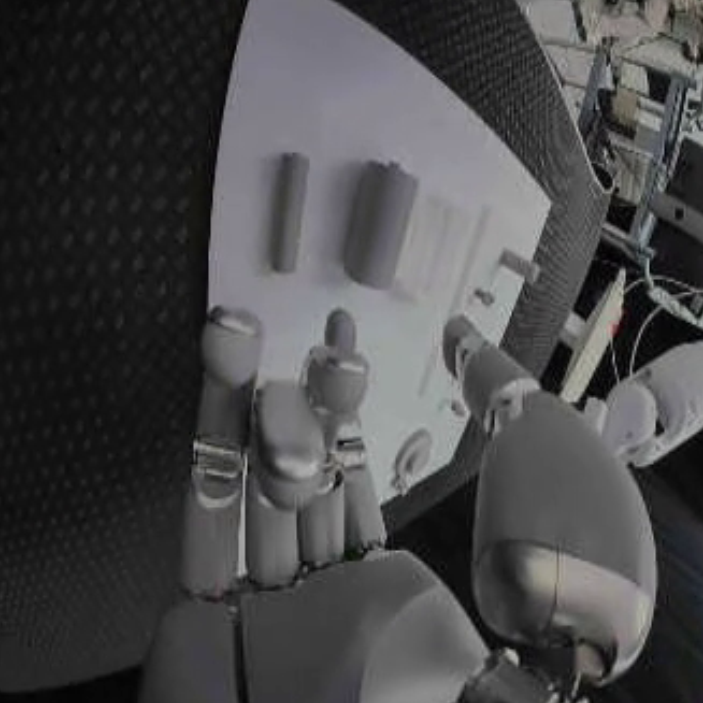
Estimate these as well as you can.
Q: how much behind the spot at pixel (375, 112) is the spot at pixel (390, 362)
A: 10.7 centimetres.
Q: how much behind the spot at pixel (284, 104) is the spot at pixel (188, 342)
A: 2.9 centimetres.
Q: how much behind the spot at pixel (321, 106) is the spot at pixel (501, 271)
A: 16.5 centimetres.
Q: what depth is the spot at pixel (375, 394) at
A: 26.7 centimetres.
Q: How distant is the spot at pixel (375, 394) from the spot at pixel (501, 271)?
A: 19.0 centimetres.
Q: how far is it the spot at pixel (390, 362) to the spot at pixel (188, 342)
A: 16.9 centimetres.
Q: Distance, the spot at pixel (321, 106) to the spot at pixel (284, 104)?
A: 2.1 centimetres.
